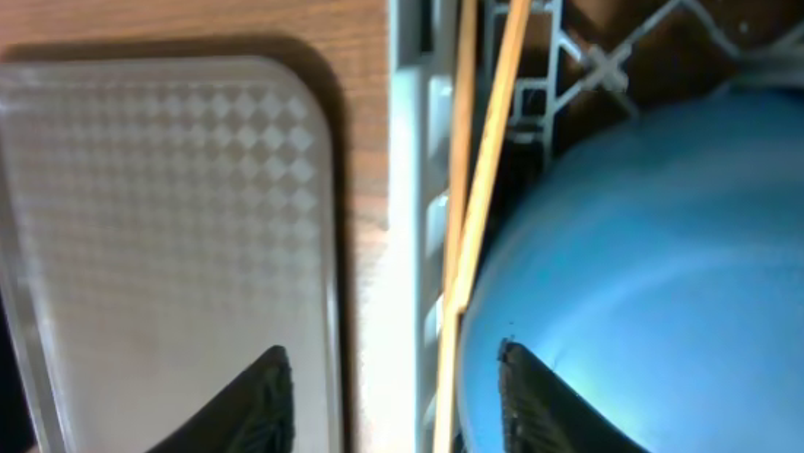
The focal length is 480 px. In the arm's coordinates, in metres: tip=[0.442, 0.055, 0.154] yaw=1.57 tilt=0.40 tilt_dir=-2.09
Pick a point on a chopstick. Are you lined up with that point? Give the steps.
Chopstick: at (457, 291)
Where the gripper would land: (465, 261)
Offset right in the image ≈ -0.002 m
Offset up in the image ≈ -0.011 m
Image right, in the arm's axes = (cos(yaw), sin(yaw)) = (cos(1.57), sin(1.57)) = (0.001, 1.000)
Image up, in the arm's axes = (-sin(yaw), cos(yaw)) = (-1.000, 0.001)
Move = offset right × image right + offset up × image up = -0.002 × (0.001, 1.000) + (-0.011) × (-1.000, 0.001) = (0.011, -0.002) m
Goal = tip + move = (0.442, 0.055) + (0.011, -0.002) = (0.453, 0.053) m
Distance to move = √(0.011² + (-0.002)²) = 0.011 m
Lined up (within 0.02 m)? 0.011 < 0.02, so yes
